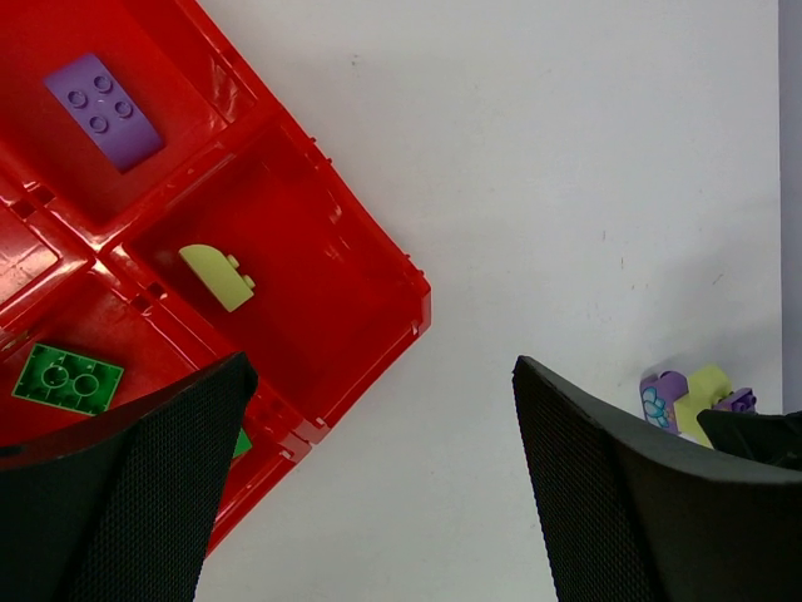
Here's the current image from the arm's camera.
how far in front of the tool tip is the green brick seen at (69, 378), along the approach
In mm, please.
around 61 mm
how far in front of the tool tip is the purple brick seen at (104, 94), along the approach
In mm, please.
around 181 mm
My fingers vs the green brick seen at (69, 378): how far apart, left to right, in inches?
7 in left
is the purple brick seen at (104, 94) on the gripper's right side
no
